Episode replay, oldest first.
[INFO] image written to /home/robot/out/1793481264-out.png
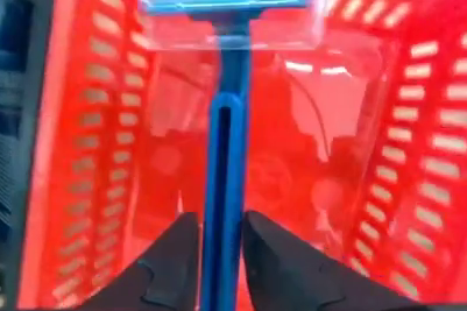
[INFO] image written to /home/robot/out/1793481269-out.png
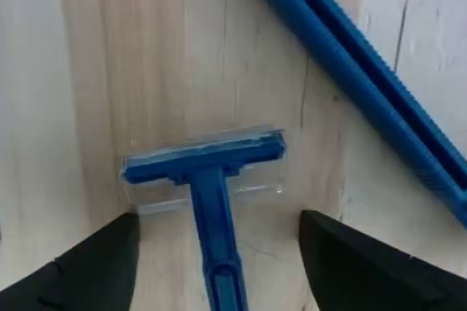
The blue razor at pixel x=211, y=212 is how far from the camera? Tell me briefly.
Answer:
In camera coordinates, the blue razor at pixel x=211, y=212 has a depth of 9.0 centimeters.
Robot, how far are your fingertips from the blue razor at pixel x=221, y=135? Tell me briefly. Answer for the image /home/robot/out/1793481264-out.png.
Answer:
The blue razor at pixel x=221, y=135 is located 2.9 centimeters from the end effector's fingertips.
